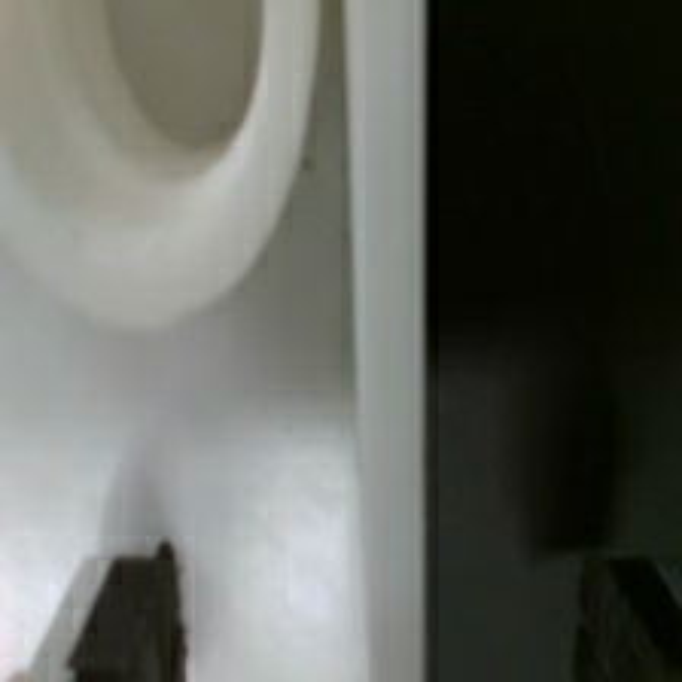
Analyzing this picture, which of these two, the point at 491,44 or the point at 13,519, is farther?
the point at 13,519

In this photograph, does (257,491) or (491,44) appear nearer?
(491,44)

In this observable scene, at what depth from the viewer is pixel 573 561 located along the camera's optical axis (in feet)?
0.268

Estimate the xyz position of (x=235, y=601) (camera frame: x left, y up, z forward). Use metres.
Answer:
(0.020, -0.028, 0.090)

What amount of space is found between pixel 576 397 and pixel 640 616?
2.2 cm

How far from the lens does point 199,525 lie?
0.282 feet

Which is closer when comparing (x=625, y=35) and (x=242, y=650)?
(x=625, y=35)

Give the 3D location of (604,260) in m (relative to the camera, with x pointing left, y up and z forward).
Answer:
(-0.042, 0.007, 0.078)

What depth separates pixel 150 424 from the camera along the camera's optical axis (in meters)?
0.081

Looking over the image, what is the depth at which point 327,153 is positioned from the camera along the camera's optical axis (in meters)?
0.073

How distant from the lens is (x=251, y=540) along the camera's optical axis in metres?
0.087

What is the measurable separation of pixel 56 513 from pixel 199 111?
49 mm

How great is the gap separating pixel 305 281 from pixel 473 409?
0.095 ft

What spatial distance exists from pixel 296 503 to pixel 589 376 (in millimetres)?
52

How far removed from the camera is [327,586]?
9.0 centimetres

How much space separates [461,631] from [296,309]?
47 mm

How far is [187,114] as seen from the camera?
2.76 inches

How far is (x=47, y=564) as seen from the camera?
0.087 meters

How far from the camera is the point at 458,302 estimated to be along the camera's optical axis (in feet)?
0.233

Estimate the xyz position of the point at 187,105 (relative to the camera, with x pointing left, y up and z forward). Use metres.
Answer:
(0.023, 0.019, 0.070)

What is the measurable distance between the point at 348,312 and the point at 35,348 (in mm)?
51
